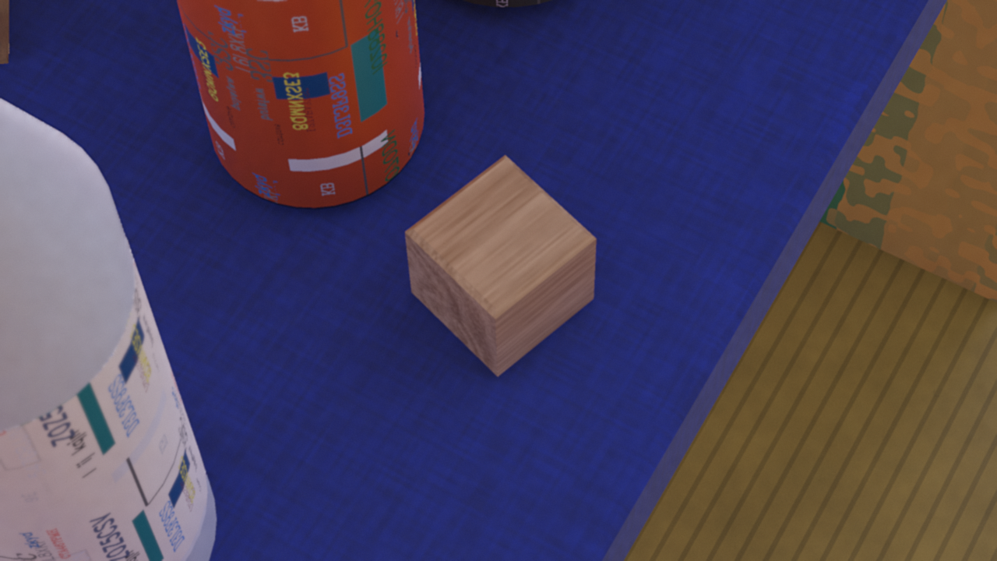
* **distance from the spot at (957, 530) to the block @ (501, 264):** 37.6 inches
* **distance from the spot at (146, 419) to the spot at (136, 275):** 1.2 inches
* **distance from the spot at (492, 456) to the spot at (79, 341):** 5.6 inches
* **distance from the spot at (408, 251) to the spot at (293, 136):** 1.5 inches
